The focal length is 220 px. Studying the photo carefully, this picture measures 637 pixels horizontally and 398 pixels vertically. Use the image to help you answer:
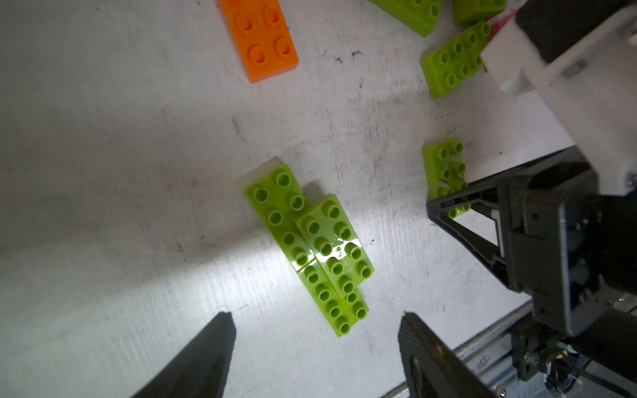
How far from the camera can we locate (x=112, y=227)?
0.123 meters

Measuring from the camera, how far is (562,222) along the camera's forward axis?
0.098 metres

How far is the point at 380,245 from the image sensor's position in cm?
18.2

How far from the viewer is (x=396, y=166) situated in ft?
0.581

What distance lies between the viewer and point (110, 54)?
0.113 m

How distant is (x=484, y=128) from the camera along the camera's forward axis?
20.2 centimetres

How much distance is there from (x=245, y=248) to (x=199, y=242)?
27 millimetres

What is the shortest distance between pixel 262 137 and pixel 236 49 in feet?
0.161

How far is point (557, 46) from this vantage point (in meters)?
0.098

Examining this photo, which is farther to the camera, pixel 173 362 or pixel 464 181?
pixel 464 181

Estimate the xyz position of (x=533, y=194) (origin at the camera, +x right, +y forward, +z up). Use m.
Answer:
(0.108, 0.111, 0.002)

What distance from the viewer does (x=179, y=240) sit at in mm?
134

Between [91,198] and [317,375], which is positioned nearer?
[91,198]

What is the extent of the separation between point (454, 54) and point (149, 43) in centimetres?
19.9

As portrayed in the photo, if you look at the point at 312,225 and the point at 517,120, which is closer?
the point at 312,225

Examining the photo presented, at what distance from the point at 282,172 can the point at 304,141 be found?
2.9 centimetres

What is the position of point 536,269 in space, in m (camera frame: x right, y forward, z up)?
(0.112, 0.112, -0.034)
